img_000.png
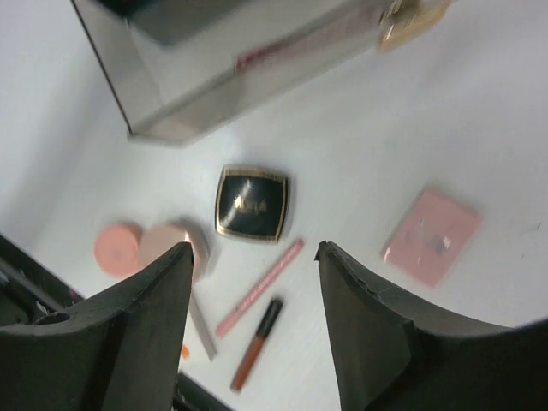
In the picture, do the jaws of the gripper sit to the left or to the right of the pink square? left
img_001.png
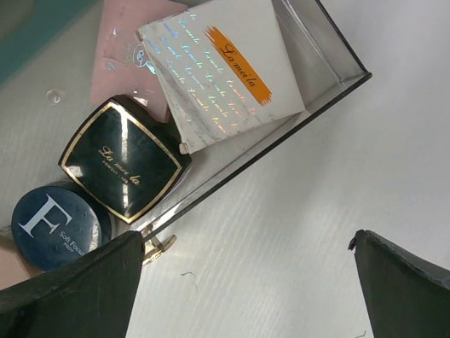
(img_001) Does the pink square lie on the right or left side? left
